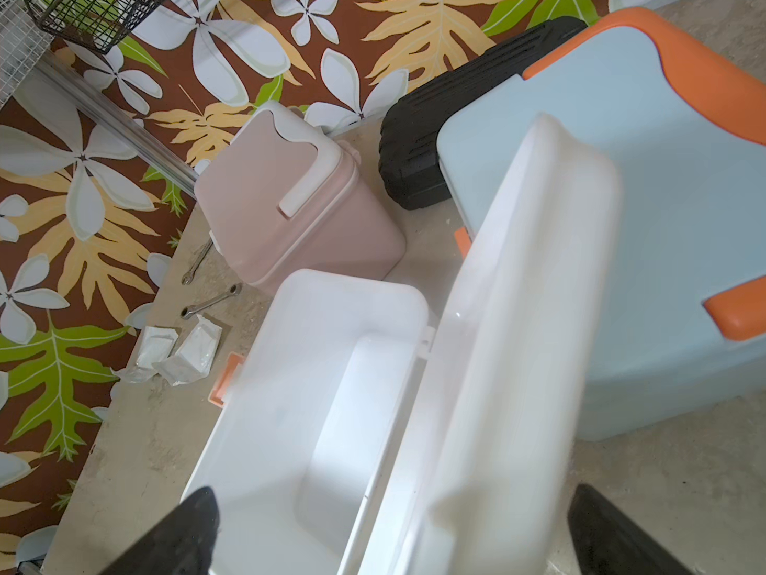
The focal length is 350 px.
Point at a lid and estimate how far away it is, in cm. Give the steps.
Pixel: (255, 189)
Endpoints: (216, 245), (318, 129)
Apparent size = √((318 − 216)² + (245 − 129)²) = 154 px
Real size ≈ 15.1 cm
Depth = focal length × real size ÷ apparent size = 350 × 15.1 ÷ 154 = 34.3 cm
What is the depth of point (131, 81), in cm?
65.6
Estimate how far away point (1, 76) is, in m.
0.470
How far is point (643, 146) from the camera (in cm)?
18.3
